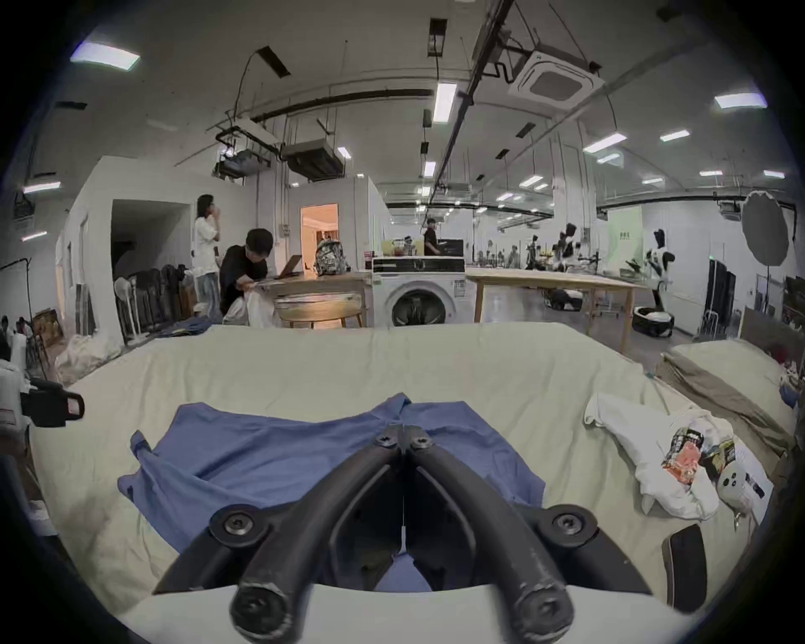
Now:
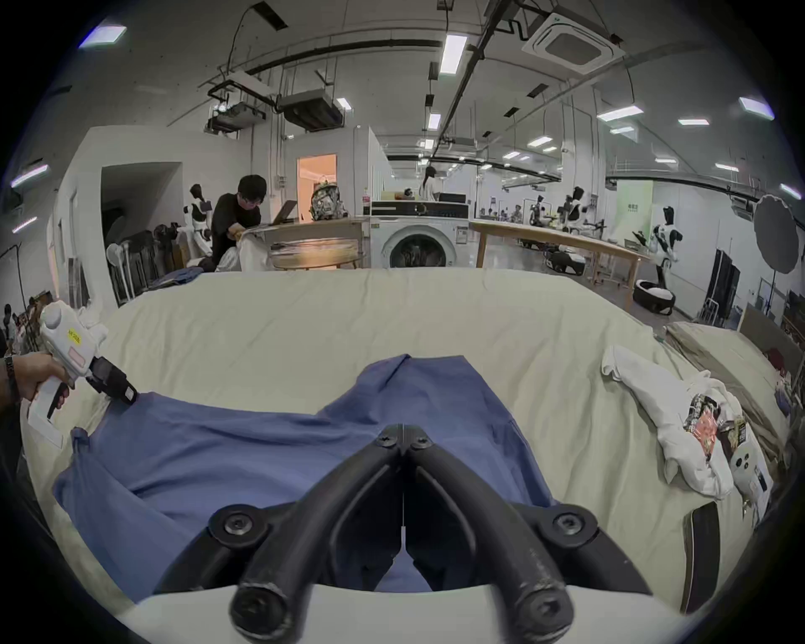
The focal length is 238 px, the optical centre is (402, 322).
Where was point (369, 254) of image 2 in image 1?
[372, 308]
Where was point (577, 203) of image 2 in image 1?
[571, 240]
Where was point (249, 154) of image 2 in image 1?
[254, 201]
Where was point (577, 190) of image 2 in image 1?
[570, 227]
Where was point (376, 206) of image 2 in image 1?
[377, 263]
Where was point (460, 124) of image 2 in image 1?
[454, 170]
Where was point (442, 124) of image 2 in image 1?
[437, 170]
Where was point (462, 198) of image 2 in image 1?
[460, 243]
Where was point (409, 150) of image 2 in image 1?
[407, 198]
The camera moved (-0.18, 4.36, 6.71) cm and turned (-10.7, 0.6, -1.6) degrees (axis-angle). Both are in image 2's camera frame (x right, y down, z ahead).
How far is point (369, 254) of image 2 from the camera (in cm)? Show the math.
In image 1: (372, 308)
Lens distortion: small
Without the rotation = (372, 308) rotated by (10.7, -0.6, 1.6) degrees = (370, 261)
Shift in y = 261 − 254 = 7 px, too small to triangulate
Estimated depth ≈ 145.7 cm
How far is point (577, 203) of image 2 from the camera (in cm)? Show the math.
In image 1: (571, 240)
Lens distortion: too large to triangulate
Estimated depth ≈ 299.5 cm
